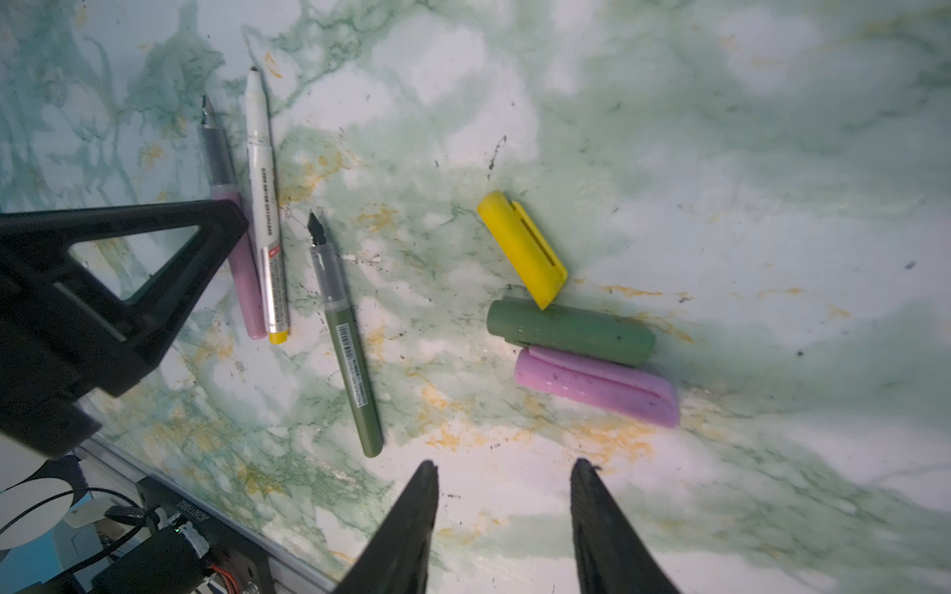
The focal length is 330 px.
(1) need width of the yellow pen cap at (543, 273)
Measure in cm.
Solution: Approx. 1.4 cm.
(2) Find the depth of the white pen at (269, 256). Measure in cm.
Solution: Approx. 17.3 cm.
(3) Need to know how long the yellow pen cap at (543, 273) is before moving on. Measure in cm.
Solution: Approx. 4.0 cm.
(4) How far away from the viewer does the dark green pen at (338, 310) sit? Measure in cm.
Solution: Approx. 16.2 cm.
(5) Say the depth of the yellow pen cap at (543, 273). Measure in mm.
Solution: Approx. 113 mm.
